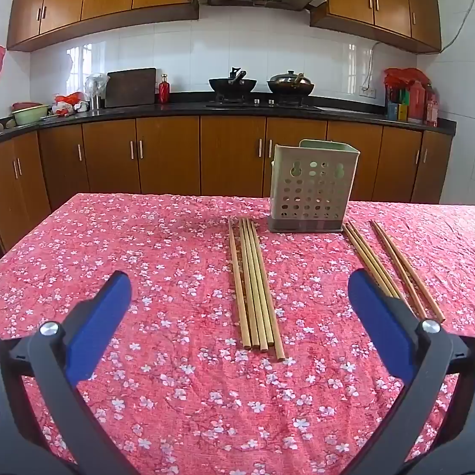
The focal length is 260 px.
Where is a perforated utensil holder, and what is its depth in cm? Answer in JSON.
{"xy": [311, 181], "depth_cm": 37.6}
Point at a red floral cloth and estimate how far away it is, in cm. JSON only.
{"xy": [177, 392], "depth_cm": 16.0}
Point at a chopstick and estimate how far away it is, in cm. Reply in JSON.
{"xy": [231, 238], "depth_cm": 37.9}
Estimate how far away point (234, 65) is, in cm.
173.9
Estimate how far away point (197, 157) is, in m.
1.444
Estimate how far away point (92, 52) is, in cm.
159.2
